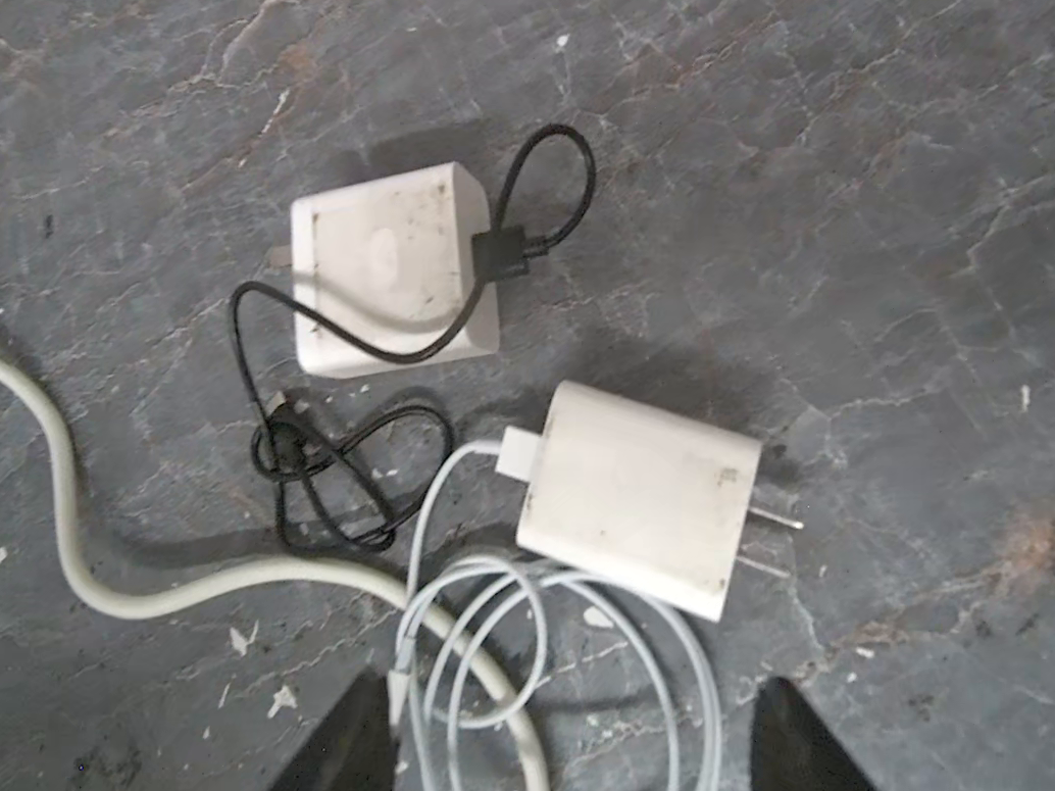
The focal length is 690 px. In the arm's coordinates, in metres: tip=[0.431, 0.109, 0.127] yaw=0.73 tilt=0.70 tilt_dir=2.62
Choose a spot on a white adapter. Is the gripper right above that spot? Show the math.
White adapter: at (640, 481)
Spot straight below the gripper: (653, 582)
Error right in the image ≈ -0.003 m
Error up in the image ≈ 0.024 m
Image right, in the arm's axes = (cos(yaw), sin(yaw)) = (cos(0.73), sin(0.73)) = (0.745, 0.667)
Image up, in the arm's axes = (-sin(yaw), cos(yaw)) = (-0.667, 0.745)
Move = error right · image right + error up · image up = -0.003 · (0.745, 0.667) + 0.024 · (-0.667, 0.745) = (-0.018, 0.016) m
Goal = tip + move = (0.431, 0.109) + (-0.018, 0.016) = (0.413, 0.125) m
Length of the move = √((-0.018)² + 0.016²) = 0.024 m
Lined up (within 0.02 m)? 0.024 ≥ 0.02, so no
